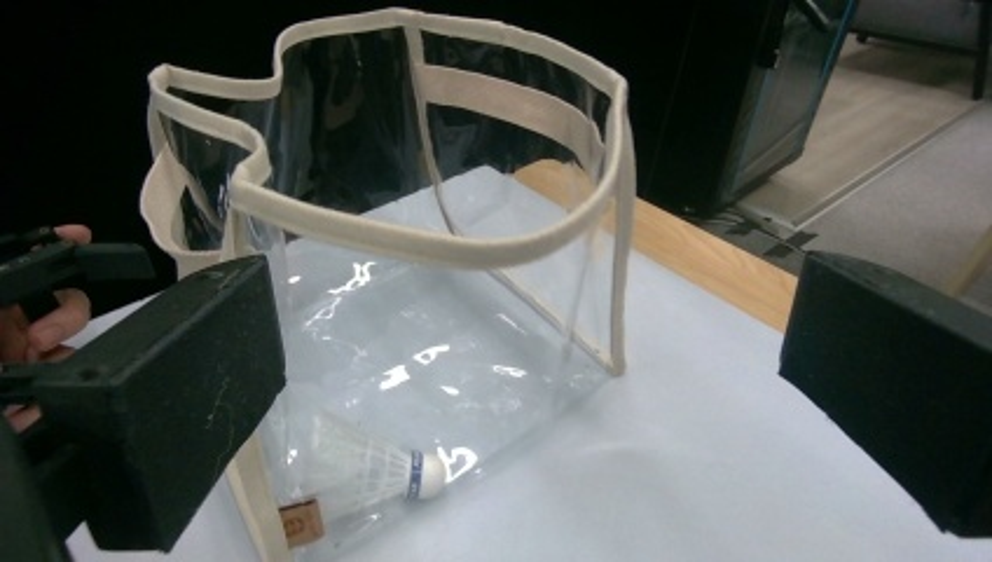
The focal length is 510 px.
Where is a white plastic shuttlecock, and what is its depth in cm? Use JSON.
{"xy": [363, 471], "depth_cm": 30.8}
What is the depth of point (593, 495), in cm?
29.5
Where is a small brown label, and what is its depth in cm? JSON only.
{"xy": [300, 513], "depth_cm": 24.0}
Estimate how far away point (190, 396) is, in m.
0.06
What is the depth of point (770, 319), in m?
0.42
